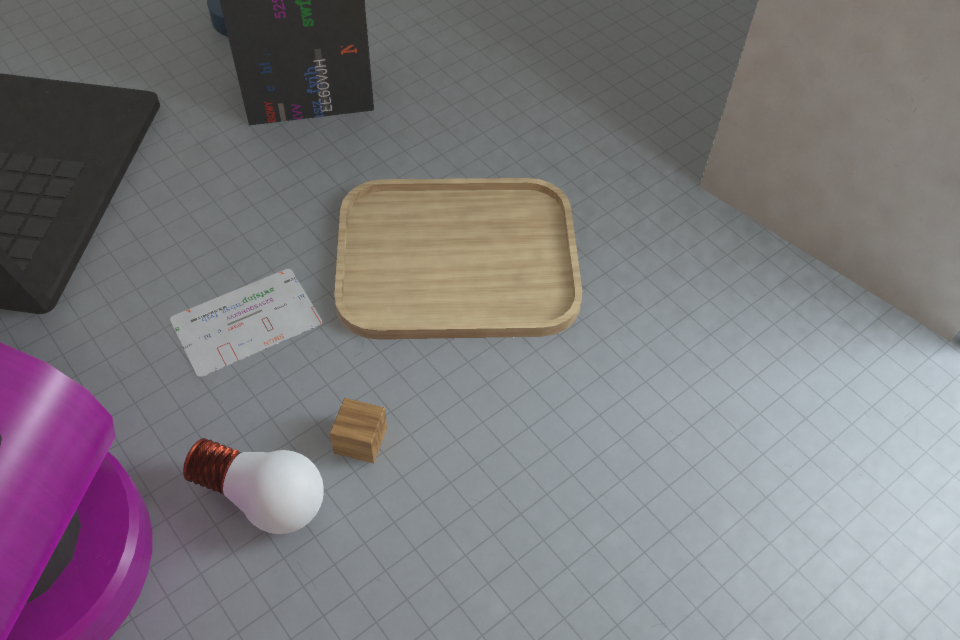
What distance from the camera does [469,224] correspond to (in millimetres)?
644

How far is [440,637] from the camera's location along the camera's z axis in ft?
1.565

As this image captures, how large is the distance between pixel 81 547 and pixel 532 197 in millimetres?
375

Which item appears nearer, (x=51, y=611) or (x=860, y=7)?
(x=51, y=611)

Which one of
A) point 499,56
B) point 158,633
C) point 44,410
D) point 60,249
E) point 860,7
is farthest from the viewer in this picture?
point 499,56

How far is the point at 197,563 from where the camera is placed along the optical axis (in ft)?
1.629

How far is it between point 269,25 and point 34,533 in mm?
384

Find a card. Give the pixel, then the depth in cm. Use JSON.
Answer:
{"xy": [244, 322], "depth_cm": 59.1}

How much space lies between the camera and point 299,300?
603 millimetres

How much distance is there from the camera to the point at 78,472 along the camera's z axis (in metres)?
0.426

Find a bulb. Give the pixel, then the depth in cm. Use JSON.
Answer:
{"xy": [259, 483], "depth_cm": 47.9}

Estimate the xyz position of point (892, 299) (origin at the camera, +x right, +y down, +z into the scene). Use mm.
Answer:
(280, -14, 612)

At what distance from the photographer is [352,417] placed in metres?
0.524

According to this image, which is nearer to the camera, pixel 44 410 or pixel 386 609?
pixel 44 410

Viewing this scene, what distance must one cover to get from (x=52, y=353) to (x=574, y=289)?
1.113 feet

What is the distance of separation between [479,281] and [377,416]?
0.135 m

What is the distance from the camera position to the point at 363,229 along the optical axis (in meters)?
0.639

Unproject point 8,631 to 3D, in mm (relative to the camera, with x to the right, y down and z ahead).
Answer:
(-211, 139, 403)

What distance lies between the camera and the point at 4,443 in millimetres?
393
